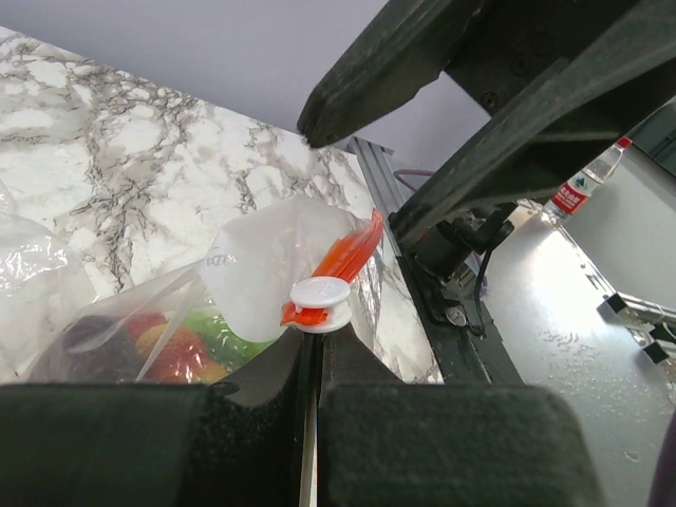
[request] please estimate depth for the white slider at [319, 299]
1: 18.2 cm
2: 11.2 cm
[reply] 2: 11.2 cm
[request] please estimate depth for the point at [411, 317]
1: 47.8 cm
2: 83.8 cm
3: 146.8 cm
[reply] 1: 47.8 cm
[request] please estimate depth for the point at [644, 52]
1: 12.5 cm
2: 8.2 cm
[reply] 2: 8.2 cm
